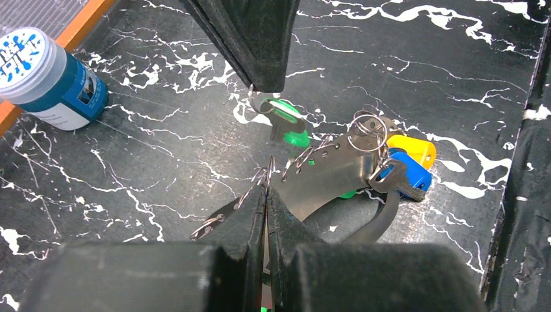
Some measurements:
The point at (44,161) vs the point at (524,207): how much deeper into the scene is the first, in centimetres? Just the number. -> 7.9
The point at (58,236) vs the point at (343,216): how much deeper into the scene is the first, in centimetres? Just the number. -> 3.2
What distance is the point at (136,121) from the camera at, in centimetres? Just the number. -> 26.7
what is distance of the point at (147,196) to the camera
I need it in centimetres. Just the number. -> 23.7
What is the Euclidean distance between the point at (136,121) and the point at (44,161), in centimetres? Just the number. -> 9.8
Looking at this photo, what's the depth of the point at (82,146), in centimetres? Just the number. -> 26.7
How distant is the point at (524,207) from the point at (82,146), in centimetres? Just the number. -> 36.6
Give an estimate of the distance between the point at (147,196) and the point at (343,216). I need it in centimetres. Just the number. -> 16.1
